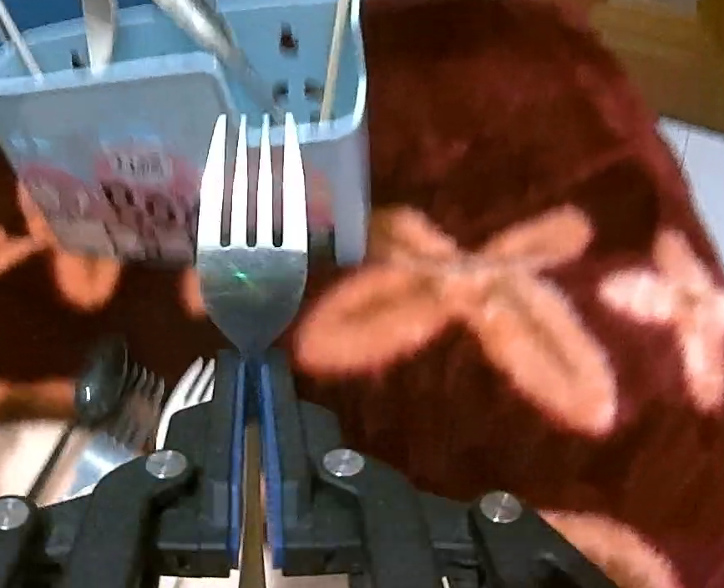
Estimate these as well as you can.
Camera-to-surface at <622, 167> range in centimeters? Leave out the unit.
26.1
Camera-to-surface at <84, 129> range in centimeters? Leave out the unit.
18.8
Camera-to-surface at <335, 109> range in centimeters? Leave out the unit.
22.6
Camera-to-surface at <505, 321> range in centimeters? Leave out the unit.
21.5
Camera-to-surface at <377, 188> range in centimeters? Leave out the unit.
28.7
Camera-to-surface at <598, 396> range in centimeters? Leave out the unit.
19.1
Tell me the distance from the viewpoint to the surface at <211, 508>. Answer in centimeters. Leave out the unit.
7.2
